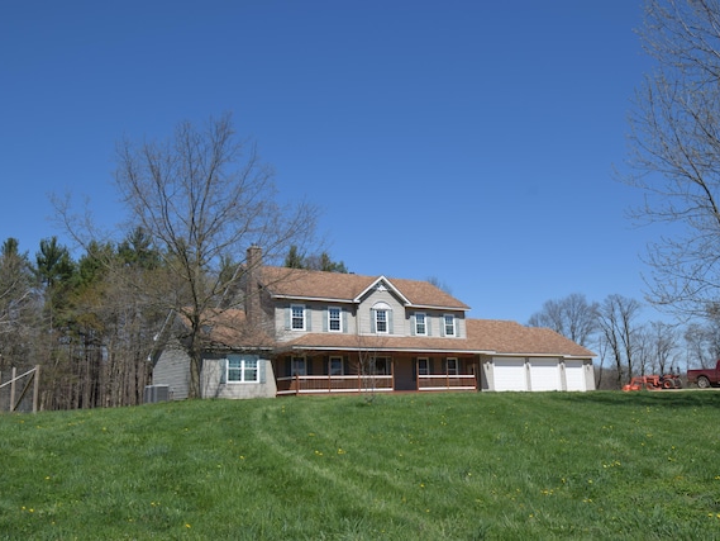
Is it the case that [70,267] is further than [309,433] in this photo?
Yes

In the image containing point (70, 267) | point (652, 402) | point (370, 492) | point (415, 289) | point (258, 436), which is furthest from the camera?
point (70, 267)

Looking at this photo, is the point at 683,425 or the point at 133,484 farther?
the point at 683,425

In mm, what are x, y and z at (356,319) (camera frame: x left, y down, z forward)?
(204, 2717, 35536)

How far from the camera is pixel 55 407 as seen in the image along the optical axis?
49707mm

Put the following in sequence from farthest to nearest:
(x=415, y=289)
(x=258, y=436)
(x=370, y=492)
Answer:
(x=415, y=289)
(x=258, y=436)
(x=370, y=492)

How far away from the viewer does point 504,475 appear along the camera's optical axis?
33.0ft

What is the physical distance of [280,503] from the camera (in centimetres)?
829

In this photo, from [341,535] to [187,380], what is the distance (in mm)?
25852

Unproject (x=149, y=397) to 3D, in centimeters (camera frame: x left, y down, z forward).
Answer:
(1052, 634, 3254)

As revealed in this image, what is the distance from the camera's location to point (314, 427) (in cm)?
1445

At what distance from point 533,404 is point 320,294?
16.3 metres

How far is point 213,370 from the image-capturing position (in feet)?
101

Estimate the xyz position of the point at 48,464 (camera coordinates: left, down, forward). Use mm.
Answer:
(4975, 3097, 10408)

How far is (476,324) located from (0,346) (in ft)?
104

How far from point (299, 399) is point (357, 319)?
13011mm

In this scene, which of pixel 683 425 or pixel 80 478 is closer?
pixel 80 478

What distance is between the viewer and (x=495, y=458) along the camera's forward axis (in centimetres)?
1130

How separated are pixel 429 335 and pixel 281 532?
31315mm

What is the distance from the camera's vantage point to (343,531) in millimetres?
7260

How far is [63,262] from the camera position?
47720mm

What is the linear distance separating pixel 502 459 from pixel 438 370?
2796cm

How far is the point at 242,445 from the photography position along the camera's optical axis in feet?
39.0
